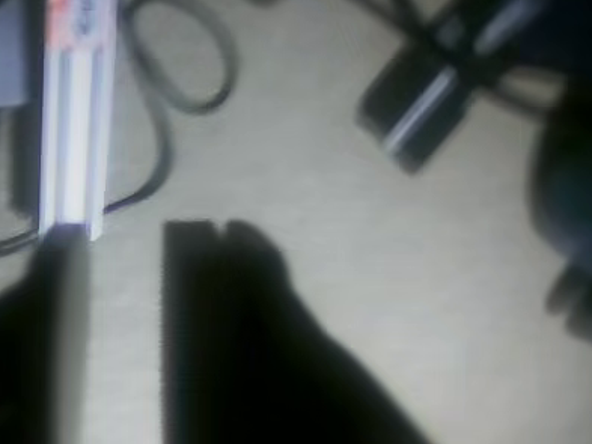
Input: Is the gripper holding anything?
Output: No, nothing is clearly held between the dark gripper fingers.
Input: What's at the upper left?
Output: It's a long, pale, ridged strip with a reddish label near its top, next to a dark cable.
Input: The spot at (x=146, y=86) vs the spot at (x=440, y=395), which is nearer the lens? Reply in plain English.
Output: The spot at (x=146, y=86) is nearer the lens.
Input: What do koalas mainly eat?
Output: Eucalyptus leaves
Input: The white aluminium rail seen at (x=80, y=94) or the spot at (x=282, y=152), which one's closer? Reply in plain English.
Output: The white aluminium rail seen at (x=80, y=94) is in front.
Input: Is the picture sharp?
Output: No, the whole picture is blurry and lacks fine detail.
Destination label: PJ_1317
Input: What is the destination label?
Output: The destination label is PJ_1317.
